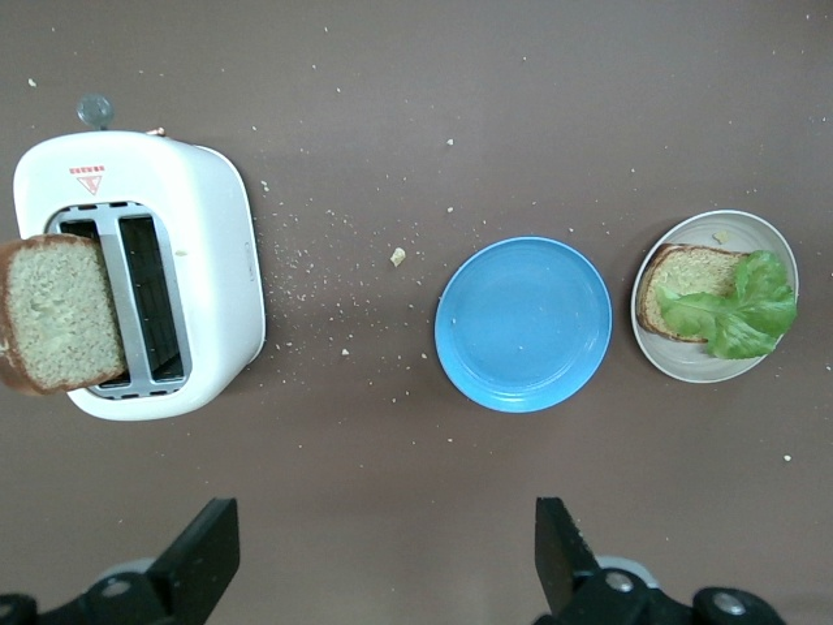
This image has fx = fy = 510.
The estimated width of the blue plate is 19.7 cm.
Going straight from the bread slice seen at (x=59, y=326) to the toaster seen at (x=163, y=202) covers 10.9 cm.
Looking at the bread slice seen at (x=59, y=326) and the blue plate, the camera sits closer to the bread slice.
